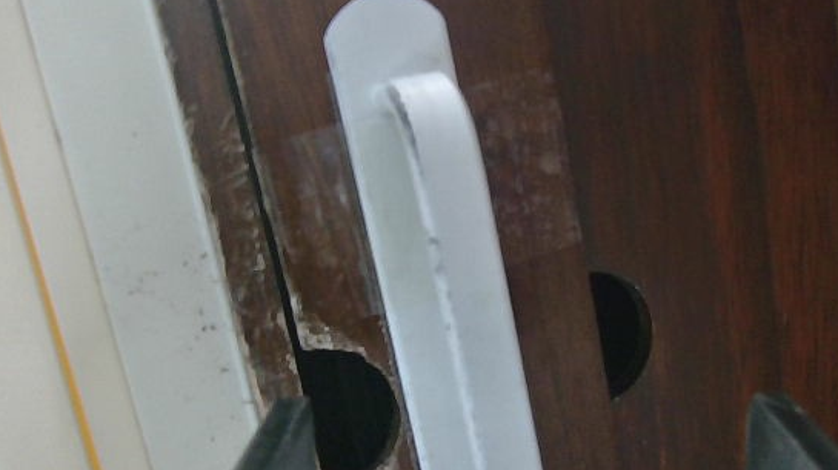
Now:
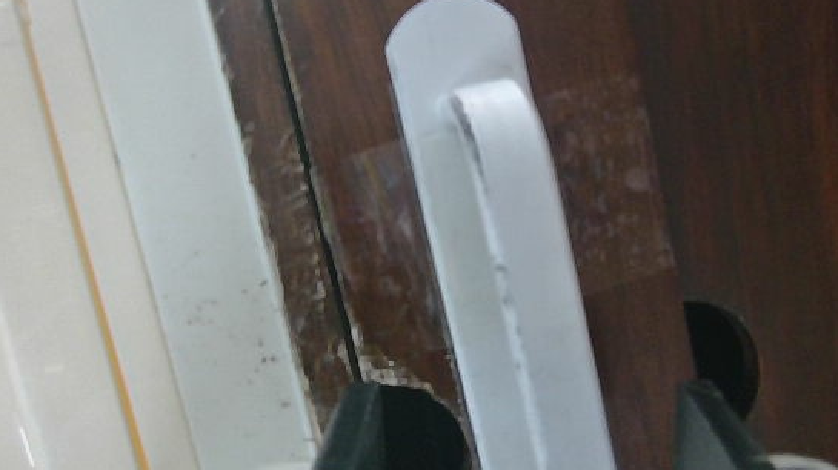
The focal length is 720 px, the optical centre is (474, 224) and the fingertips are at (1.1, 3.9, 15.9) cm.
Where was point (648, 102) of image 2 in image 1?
[560, 94]
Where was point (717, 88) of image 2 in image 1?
[619, 83]
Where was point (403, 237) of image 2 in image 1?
[340, 213]
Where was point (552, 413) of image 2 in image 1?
[477, 368]
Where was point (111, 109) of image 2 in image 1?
[52, 88]
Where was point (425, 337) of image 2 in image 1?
[359, 304]
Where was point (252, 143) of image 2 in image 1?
[195, 124]
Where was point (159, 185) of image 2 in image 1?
[101, 161]
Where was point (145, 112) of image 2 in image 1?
[87, 92]
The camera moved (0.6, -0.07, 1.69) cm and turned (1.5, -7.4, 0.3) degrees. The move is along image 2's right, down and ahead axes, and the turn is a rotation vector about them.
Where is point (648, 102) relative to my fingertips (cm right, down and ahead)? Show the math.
In image 1: (560, 94)
Lens distortion: small
Corrected for the turn = (560, 94) rotated by (-1.5, 7.4, -0.3) degrees = (655, 110)
Disparity in y = 110 − 102 = 8 px, too small to triangulate
Estimated depth ≈ 17.8 cm
Right of the camera = (x − centre x) × depth ÷ focal length = (648 − 474) × 17.8 ÷ 720 = 4.3 cm
Down from the camera = (y − centre y) × depth ÷ focal length = (102 − 224) × 17.8 ÷ 720 = -3.0 cm
From the fingertips = (right, down, depth) − fingertips = (4.3, -3.0, 17.8) − (1.1, 3.9, 15.9) = (3.2, -6.9, 1.9) cm
Would the fingertips close on that exact spot? no
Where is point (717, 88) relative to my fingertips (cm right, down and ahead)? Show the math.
In image 1: (619, 83)
Lens distortion: small
Corrected for the turn = (619, 83) rotated by (-1.5, 7.4, -0.3) degrees = (717, 97)
Disparity in y = 97 − 88 = 9 px, too small to triangulate
Estimated depth ≈ 18.1 cm
Right of the camera = (x − centre x) × depth ÷ focal length = (717 − 474) × 18.1 ÷ 720 = 6.1 cm
Down from the camera = (y − centre y) × depth ÷ focal length = (88 − 224) × 18.1 ÷ 720 = -3.4 cm
From the fingertips = (right, down, depth) − fingertips = (6.1, -3.4, 18.1) − (1.1, 3.9, 15.9) = (5.0, -7.3, 2.2) cm
Would the fingertips close on that exact spot? no
